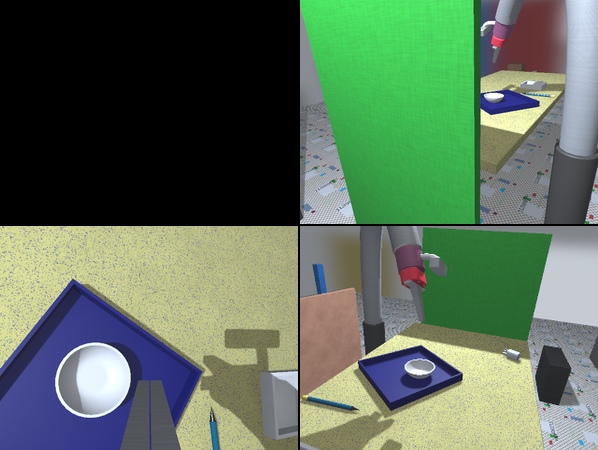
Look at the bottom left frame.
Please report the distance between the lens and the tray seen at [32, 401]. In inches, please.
Maybe 9.4 in.
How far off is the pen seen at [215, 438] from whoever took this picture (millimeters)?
The pen seen at [215, 438] sits about 316 mm away.
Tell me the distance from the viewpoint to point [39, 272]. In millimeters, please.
252 mm.
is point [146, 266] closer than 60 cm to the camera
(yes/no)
Yes.
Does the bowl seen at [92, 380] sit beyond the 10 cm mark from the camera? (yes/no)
Yes.
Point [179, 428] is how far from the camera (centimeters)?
30.6 cm.
